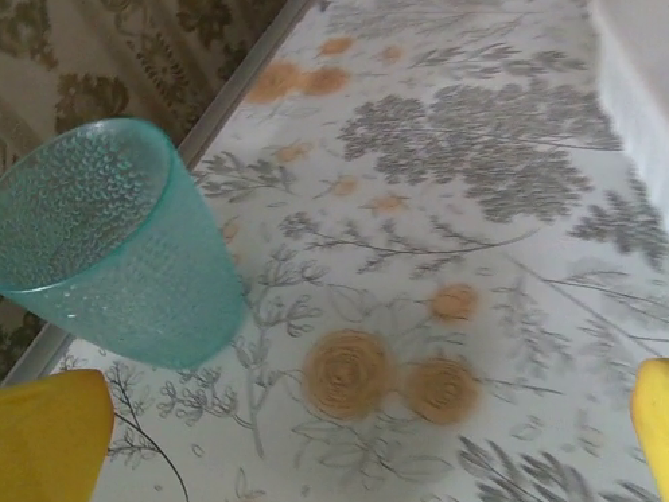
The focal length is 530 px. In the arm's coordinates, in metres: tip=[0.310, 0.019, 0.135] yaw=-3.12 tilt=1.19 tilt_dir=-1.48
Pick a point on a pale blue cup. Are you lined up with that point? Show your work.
Pale blue cup: pixel (96, 233)
Spot straight below the gripper: below the picture
Gap right in the picture: about -0.121 m
Gap up in the picture: about 0.096 m
Picture right, in the arm's axes = (cos(yaw), sin(yaw)) = (cos(-3.12), sin(-3.12)) = (-1.000, -0.022)
Picture up, in the arm's axes = (-sin(yaw), cos(yaw)) = (0.022, -1.000)
Move = gap right * picture right + gap up * picture up = -0.121 * (-1.000, -0.022) + 0.096 * (0.022, -1.000) = (0.123, -0.093) m
New position = tip + move = (0.310, 0.019) + (0.123, -0.093) = (0.433, -0.074) m
Distance to move = sqrt(0.123^2 + (-0.093)^2) = 0.154 m
Lined up (within 0.02 m)? 0.154 >= 0.02, so no
